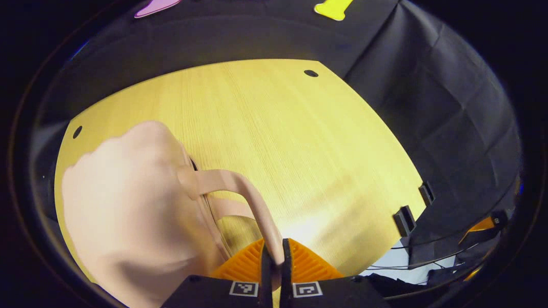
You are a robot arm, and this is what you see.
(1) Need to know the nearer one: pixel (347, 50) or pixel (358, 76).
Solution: That's pixel (347, 50).
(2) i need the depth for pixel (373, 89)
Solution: Close to 56.1 centimetres.
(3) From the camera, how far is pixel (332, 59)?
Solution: I'd say 52.1 centimetres.
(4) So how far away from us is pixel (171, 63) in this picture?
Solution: About 34.0 centimetres from the camera.
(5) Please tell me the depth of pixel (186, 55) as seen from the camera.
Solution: I'd say 34.0 centimetres.
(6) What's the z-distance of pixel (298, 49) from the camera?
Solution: About 48.4 centimetres from the camera.
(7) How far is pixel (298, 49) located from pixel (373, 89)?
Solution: Around 36.3 centimetres, point to point.
